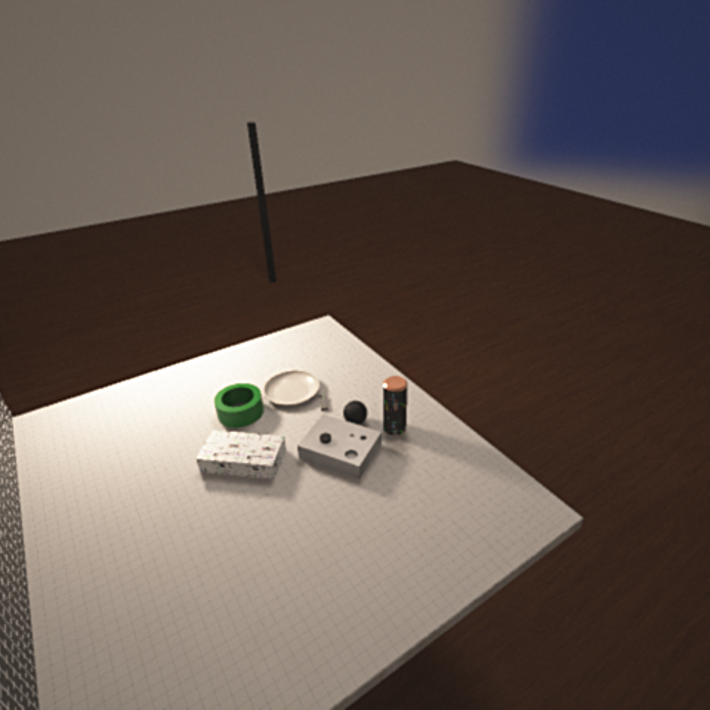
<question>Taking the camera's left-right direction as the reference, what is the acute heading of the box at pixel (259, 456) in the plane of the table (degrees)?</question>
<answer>9 deg</answer>
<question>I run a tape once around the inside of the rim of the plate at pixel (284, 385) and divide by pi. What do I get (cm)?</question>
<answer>13.3 cm</answer>
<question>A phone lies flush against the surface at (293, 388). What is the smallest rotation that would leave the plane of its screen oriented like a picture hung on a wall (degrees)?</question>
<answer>89 deg</answer>
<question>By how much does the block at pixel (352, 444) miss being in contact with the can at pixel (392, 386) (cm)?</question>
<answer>3.3 cm</answer>
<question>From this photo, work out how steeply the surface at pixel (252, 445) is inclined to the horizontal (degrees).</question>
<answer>0 deg</answer>
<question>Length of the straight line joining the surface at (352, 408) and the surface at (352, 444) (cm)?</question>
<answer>9.9 cm</answer>
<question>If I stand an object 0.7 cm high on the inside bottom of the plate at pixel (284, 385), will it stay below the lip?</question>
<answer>Yes</answer>
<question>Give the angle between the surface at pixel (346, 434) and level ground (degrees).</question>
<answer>1 deg</answer>
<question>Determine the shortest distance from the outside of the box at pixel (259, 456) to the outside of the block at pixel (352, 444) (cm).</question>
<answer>3.3 cm</answer>
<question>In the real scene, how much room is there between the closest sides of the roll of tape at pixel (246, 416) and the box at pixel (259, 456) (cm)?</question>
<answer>5.3 cm</answer>
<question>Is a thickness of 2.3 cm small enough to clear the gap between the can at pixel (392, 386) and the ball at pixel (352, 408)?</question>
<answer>Yes</answer>
